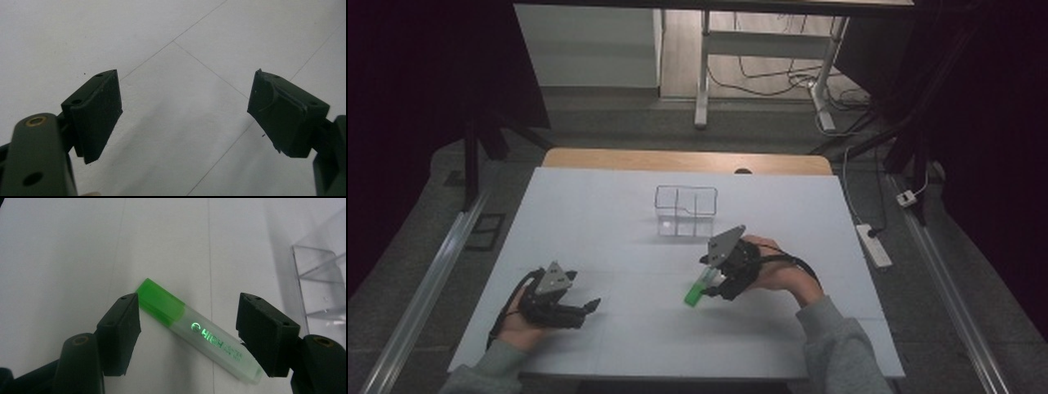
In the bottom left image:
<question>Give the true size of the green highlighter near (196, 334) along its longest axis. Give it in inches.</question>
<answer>My estimate is 4.7 in.</answer>
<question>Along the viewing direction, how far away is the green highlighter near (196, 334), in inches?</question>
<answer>Estimated at 5.5 in.</answer>
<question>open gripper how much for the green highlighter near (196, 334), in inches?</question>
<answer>roughly 0.9 in</answer>
